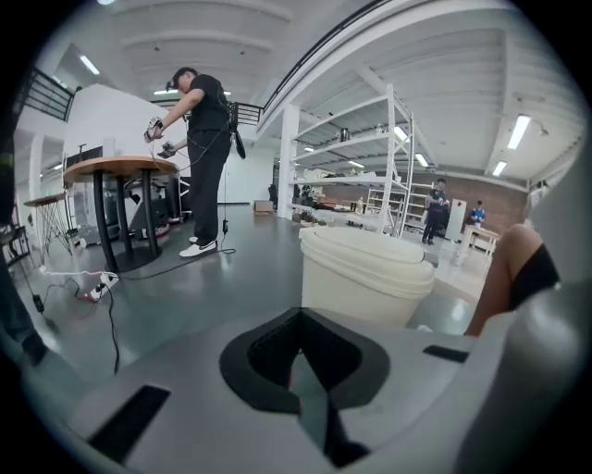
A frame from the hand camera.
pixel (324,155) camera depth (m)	1.89
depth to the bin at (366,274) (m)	0.20
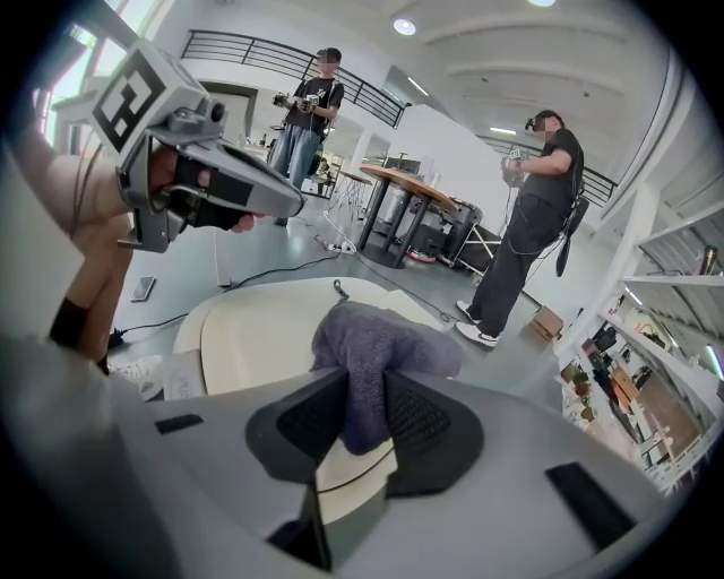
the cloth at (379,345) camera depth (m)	0.11
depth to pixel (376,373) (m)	0.10
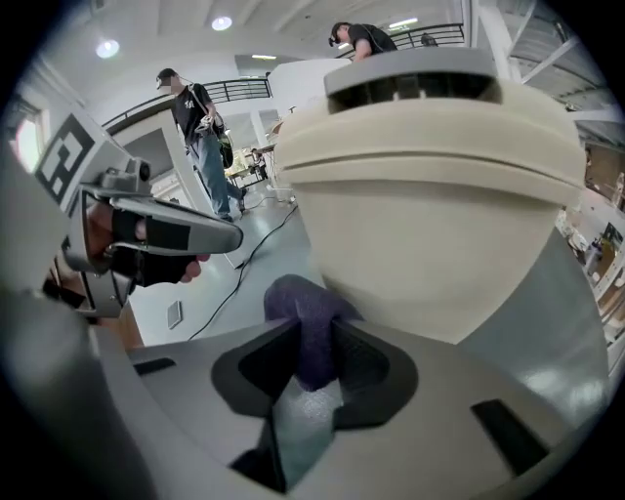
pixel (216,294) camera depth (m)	0.56
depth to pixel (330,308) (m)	0.10
